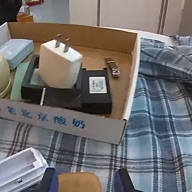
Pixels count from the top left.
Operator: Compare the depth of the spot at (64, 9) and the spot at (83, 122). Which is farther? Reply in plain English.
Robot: Checking the spot at (64, 9) against the spot at (83, 122), the farther from the camera turns out to be the spot at (64, 9).
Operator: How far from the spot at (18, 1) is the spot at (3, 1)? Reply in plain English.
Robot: In the real scene, the spot at (3, 1) and the spot at (18, 1) are separated by 10.9 cm, point to point.
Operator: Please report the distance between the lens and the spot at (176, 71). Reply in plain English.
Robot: The z-distance from the camera to the spot at (176, 71) is 26.4 cm.
